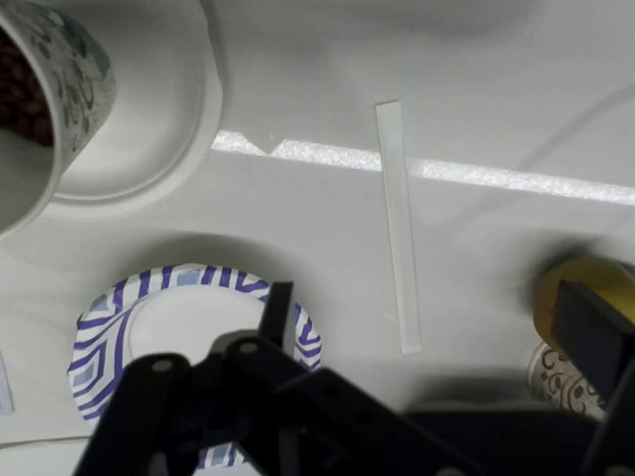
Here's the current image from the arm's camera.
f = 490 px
(1) Farther one, the surface at (69,43) or the patterned bowl at (86,344)? Answer in a sentence.
Solution: In terms of distance to the camera, between the surface at (69,43) and the patterned bowl at (86,344) the larger belongs to the patterned bowl at (86,344).
(2) Check whether the surface at (265,43) lies at a greater depth than the surface at (235,428). Reply YES or NO.
Solution: YES
(3) From the camera, how far is the surface at (361,123)? (Unit: mm) Answer in a sentence.
Solution: The surface at (361,123) has a depth from the camera of 276 millimetres.
